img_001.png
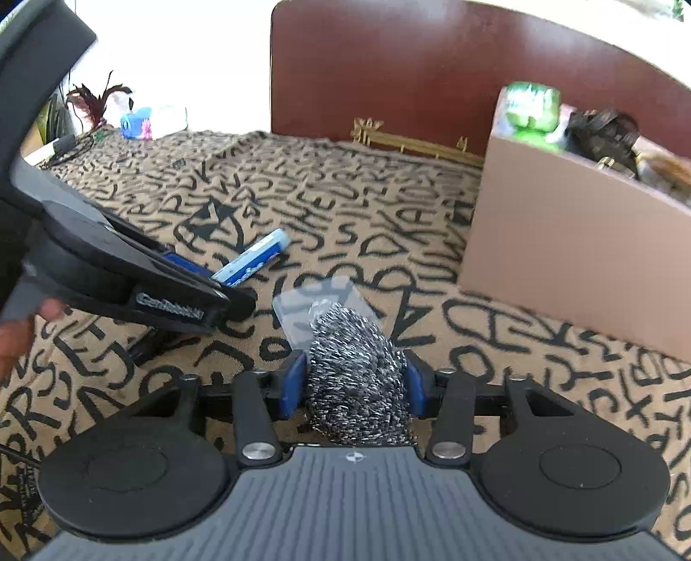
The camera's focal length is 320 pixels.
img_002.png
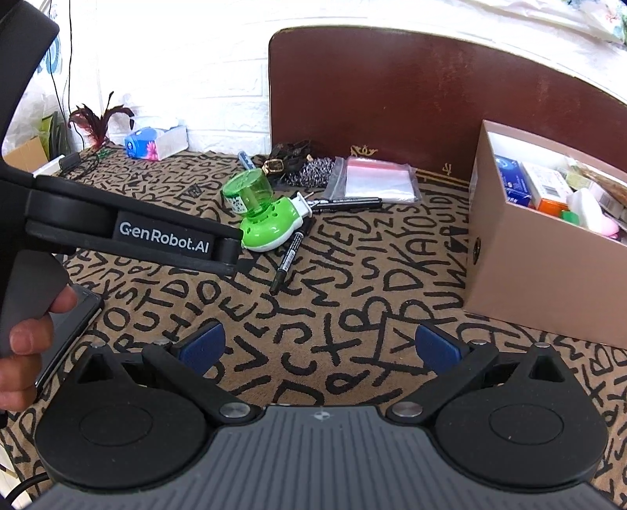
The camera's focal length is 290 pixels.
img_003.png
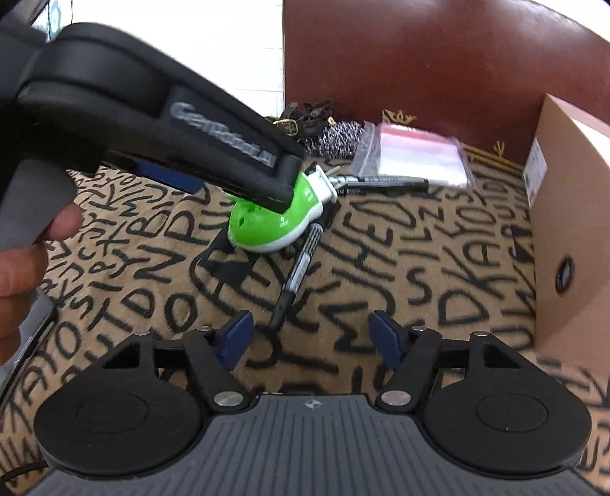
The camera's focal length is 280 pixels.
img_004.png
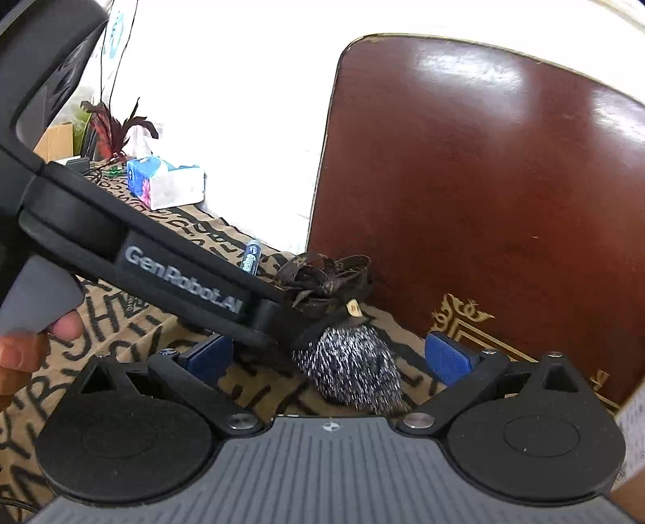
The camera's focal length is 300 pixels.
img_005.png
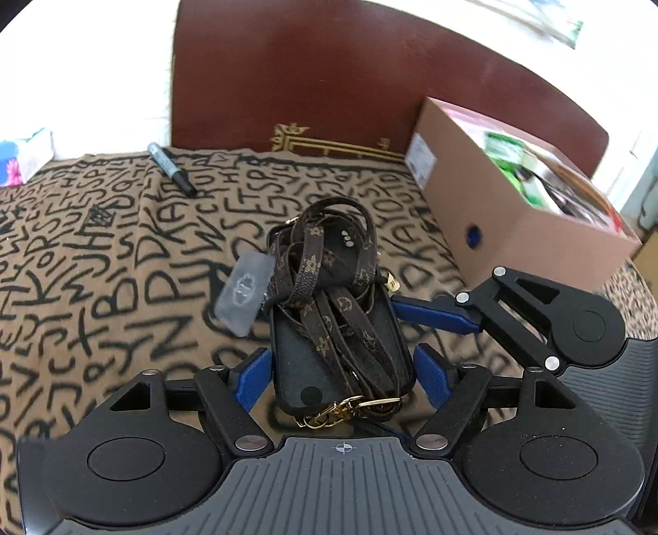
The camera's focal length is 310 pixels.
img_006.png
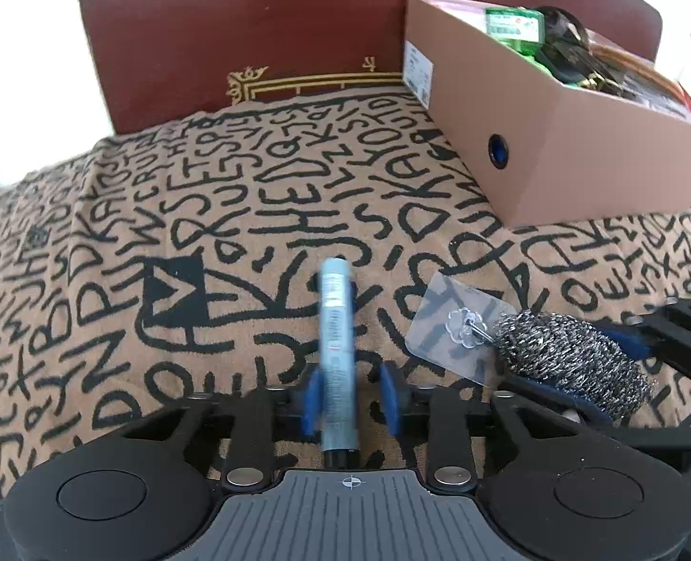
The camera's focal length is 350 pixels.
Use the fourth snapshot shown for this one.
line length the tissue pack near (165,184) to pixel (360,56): 32.9 cm
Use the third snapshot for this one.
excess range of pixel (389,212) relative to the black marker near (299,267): 5.6 cm
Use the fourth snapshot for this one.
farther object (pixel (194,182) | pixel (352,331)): pixel (194,182)
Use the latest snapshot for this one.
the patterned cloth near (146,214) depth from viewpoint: 23.2 cm
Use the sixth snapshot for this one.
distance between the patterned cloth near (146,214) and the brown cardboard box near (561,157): 28.9 cm
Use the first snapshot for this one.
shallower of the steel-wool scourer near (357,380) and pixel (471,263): the steel-wool scourer near (357,380)
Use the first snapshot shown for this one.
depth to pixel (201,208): 31.9 cm
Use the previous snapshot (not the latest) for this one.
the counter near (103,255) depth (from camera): 21.5 cm
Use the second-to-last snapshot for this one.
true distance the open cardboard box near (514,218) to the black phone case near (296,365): 21.5 cm
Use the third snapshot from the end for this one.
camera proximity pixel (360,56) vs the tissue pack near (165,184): pixel (360,56)
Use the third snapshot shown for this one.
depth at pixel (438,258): 19.7 cm
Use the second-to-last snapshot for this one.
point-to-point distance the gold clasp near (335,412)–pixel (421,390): 9.5 cm
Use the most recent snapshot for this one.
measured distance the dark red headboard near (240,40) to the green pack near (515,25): 27.5 cm
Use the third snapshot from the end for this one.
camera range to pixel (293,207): 36.4 cm
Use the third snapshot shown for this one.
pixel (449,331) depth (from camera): 15.4 cm
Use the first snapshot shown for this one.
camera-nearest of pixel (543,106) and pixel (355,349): pixel (355,349)
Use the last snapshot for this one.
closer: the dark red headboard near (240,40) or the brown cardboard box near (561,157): the brown cardboard box
